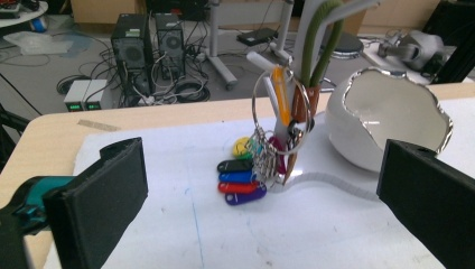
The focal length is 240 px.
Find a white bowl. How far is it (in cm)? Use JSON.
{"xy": [383, 108], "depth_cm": 33.5}
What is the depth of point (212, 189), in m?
0.286
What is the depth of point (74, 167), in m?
0.293
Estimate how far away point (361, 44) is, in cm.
123.5
